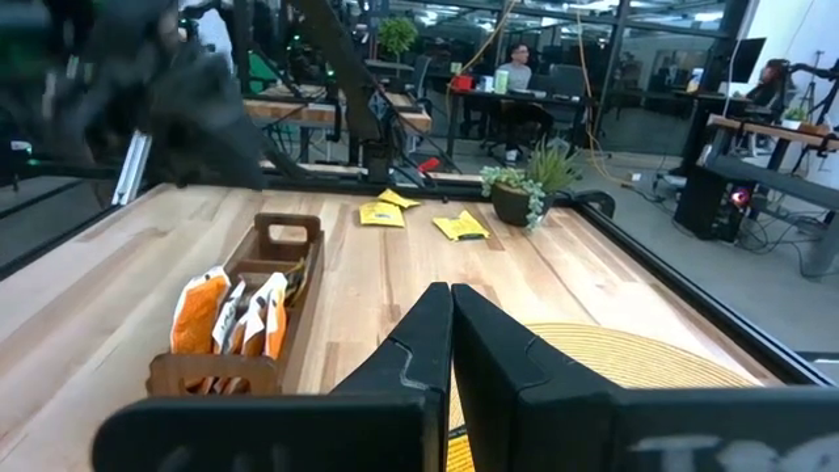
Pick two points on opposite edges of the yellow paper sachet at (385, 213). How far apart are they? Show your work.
Real size ≈ 6.4 cm
Opposite edges: (359, 212), (401, 215)
Size in the image = √((401 - 359)² + (215 - 212)²) = 42 px
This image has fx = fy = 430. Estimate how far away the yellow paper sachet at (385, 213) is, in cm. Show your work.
Distance = focal length × real size / size in the image = 430 × 6.4 / 42 = 65.5 cm
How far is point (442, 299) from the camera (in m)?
0.093
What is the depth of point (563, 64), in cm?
436.9
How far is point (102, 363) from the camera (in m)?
0.324
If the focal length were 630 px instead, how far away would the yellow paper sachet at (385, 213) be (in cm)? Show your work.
Distance = focal length × real size / size in the image = 630 × 6.4 / 42 = 96.0 cm
